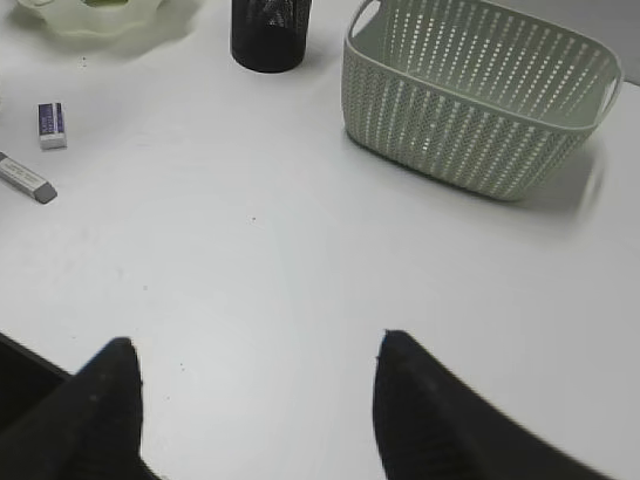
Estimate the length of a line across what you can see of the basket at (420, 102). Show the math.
Physical size ≈ 18.5 cm
Edges: (345, 51), (589, 133)
Size in the image = √((589 - 345)² + (133 - 51)²) = 257 px
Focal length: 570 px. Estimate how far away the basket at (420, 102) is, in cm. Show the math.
Distance from the camera = focal length × physical size / size in the image = 570 × 18.5 / 257 = 41.0 cm
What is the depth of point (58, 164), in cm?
47.3
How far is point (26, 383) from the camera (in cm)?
108.2
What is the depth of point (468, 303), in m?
0.409
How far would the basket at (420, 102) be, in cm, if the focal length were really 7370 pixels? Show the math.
Distance from the camera = focal length × physical size / size in the image = 7370 × 18.5 / 257 = 530.5 cm
